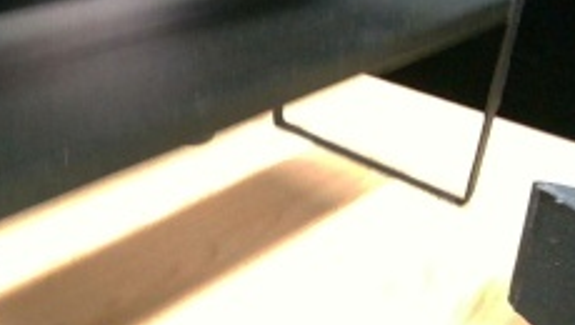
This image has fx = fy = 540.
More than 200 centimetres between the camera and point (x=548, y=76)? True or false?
false
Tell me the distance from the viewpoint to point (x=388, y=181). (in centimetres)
The camera is 51.0 centimetres from point (x=388, y=181).
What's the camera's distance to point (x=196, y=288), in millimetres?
Looks like 375 millimetres.
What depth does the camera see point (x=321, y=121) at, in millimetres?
Around 600 millimetres.
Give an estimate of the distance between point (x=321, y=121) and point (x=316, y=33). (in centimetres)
About 33.0 centimetres, straight-line.
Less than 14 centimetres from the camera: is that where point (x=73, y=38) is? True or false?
false
